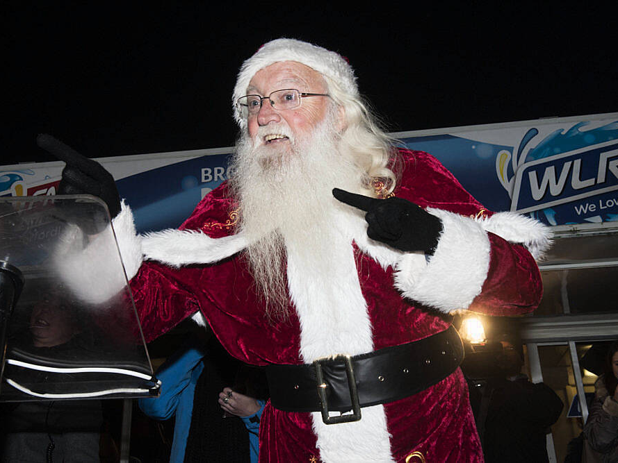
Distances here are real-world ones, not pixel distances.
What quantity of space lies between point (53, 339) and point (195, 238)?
810 mm

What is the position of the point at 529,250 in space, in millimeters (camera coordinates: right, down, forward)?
(670, 59, 1663)

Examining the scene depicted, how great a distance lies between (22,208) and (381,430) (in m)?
1.12

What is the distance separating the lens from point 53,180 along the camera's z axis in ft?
12.4

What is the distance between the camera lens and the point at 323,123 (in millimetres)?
2067

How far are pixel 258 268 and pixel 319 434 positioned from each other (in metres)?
0.57

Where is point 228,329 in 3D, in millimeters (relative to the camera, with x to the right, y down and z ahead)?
(-276, 335, 1836)

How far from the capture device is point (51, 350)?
113 cm

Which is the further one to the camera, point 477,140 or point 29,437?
point 477,140

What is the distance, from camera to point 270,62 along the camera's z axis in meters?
2.17

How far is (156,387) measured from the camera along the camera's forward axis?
113cm

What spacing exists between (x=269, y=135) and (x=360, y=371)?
0.91 metres

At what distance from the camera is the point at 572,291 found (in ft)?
15.0

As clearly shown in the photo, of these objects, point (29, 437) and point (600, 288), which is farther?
point (600, 288)

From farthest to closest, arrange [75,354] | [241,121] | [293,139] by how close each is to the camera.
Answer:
[241,121] > [293,139] > [75,354]

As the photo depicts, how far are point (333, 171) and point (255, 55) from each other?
0.66 meters

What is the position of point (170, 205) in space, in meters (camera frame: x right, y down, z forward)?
(-0.95, -0.18, 3.69)

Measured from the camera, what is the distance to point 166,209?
369 centimetres

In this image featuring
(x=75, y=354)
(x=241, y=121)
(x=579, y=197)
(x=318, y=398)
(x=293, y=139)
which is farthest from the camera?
(x=579, y=197)

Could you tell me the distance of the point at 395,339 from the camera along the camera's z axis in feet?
5.35

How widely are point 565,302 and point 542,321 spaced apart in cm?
31

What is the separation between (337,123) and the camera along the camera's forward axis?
84.4 inches

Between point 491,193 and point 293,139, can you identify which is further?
point 491,193
